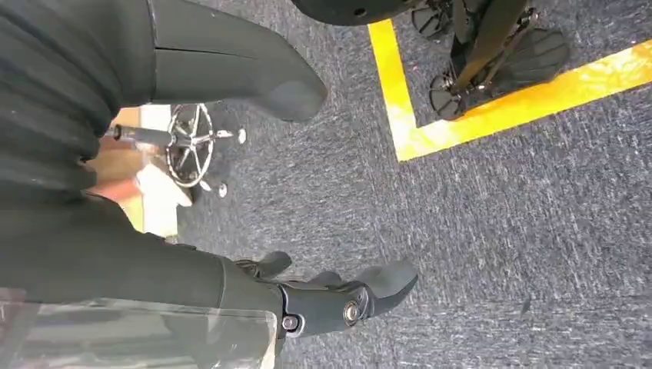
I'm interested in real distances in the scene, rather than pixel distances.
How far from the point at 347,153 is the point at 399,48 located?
27.8 centimetres

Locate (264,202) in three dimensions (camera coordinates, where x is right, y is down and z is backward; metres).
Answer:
(-0.197, 0.049, -1.052)

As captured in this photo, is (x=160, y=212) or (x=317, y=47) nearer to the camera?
(x=317, y=47)

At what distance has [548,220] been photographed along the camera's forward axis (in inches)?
23.14

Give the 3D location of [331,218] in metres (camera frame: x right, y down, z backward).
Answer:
(0.014, 0.085, -0.889)

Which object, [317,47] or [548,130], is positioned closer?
[548,130]

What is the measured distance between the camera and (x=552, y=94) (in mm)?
586

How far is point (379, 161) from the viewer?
0.804 m

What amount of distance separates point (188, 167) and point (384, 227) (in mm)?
824

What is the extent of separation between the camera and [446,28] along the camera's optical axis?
69.7 cm

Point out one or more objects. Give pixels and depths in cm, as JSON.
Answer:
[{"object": "blue-grey carpet", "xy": [500, 216], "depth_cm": 63.6}]

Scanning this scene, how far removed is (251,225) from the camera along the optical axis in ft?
3.580

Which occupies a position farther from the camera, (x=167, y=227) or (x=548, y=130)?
(x=167, y=227)

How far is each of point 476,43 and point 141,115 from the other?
54.19 inches

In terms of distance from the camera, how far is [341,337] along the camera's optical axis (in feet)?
2.824

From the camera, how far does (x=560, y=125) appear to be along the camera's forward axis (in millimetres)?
579

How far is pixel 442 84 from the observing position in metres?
0.678

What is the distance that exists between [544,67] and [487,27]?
0.245 m
